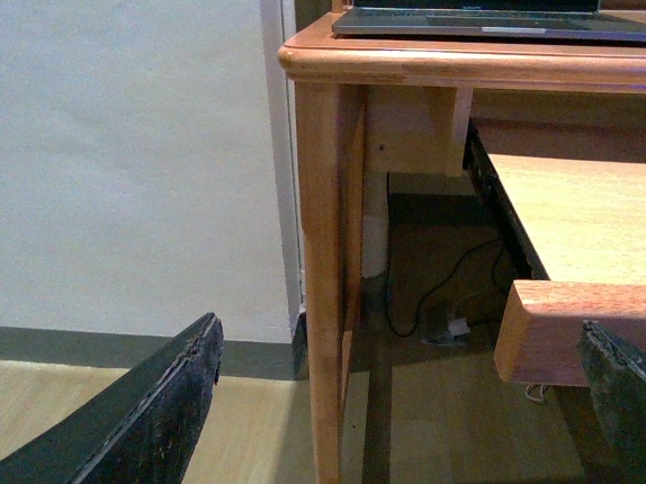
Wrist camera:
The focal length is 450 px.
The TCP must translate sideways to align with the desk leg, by 0.033 m to the left.
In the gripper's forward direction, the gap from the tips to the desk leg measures 0.296 m.
